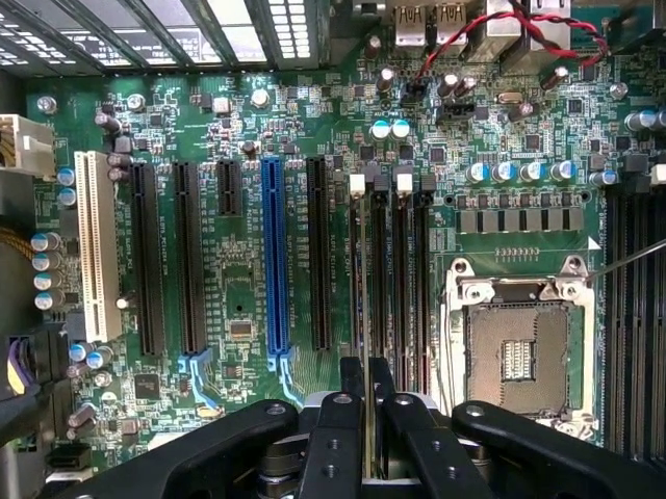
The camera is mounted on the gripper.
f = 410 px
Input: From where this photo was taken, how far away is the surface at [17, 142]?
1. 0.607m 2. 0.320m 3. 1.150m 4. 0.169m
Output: 4. 0.169m
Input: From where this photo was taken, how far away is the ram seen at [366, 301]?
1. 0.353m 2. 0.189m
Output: 2. 0.189m
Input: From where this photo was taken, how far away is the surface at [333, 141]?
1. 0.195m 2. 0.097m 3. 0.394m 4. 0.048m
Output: 1. 0.195m
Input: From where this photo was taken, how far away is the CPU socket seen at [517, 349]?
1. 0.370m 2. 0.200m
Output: 2. 0.200m
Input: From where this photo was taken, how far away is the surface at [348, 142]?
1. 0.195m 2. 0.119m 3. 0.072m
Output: 1. 0.195m
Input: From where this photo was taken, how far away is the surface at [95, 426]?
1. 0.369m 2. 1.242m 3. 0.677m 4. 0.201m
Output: 4. 0.201m
